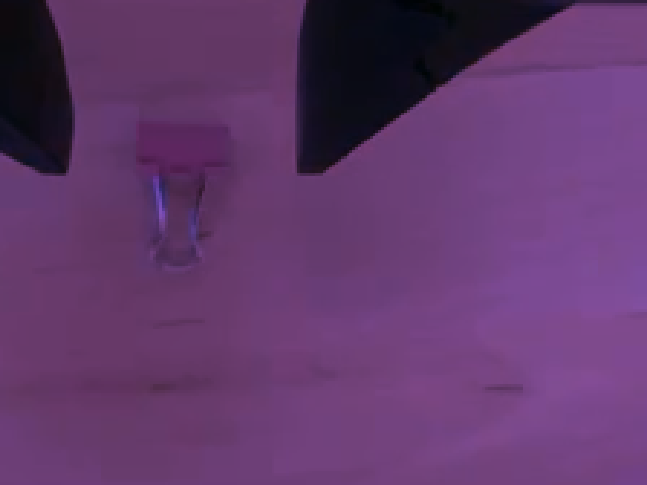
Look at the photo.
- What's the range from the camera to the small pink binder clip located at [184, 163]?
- Its depth is about 4.6 in.
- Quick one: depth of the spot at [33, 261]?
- I'd say 4.3 in.
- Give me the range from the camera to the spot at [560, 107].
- The camera is 5.2 in from the spot at [560, 107].
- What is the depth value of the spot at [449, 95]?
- It's 5.1 in away.
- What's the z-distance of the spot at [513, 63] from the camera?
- Its depth is about 5.2 in.
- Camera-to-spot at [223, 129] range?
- Maybe 4.7 in.
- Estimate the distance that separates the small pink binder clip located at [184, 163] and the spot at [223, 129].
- Looks like 0.4 in.
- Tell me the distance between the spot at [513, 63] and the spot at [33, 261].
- About 3.7 in.
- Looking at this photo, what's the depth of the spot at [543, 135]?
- The camera is 5.1 in from the spot at [543, 135].
